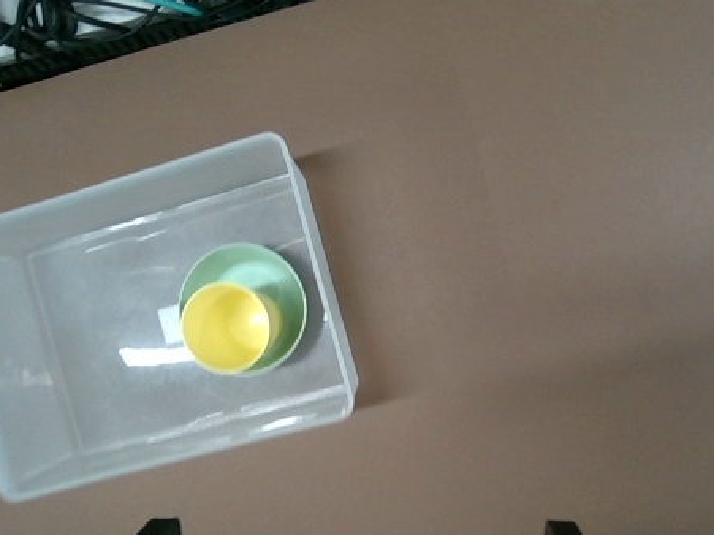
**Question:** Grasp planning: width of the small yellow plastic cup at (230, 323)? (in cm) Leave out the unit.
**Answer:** 8.1

